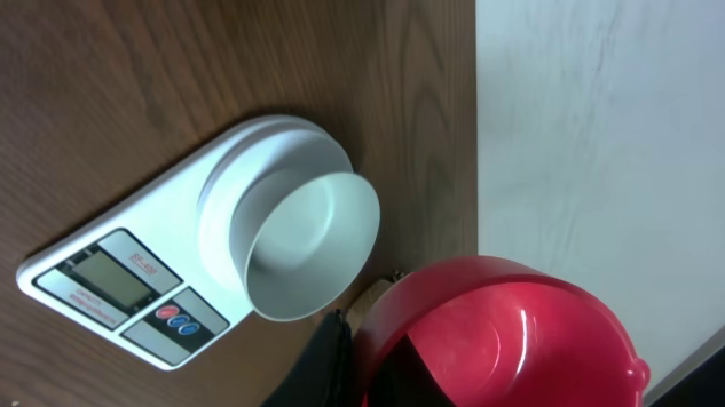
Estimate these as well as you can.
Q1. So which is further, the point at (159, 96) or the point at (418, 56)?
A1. point at (418, 56)

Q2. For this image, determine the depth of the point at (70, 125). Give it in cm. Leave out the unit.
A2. 20.3

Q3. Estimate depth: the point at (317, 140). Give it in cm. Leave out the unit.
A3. 28.4

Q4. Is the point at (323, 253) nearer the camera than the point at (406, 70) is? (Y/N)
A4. Y

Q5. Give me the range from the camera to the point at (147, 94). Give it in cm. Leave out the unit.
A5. 22.3

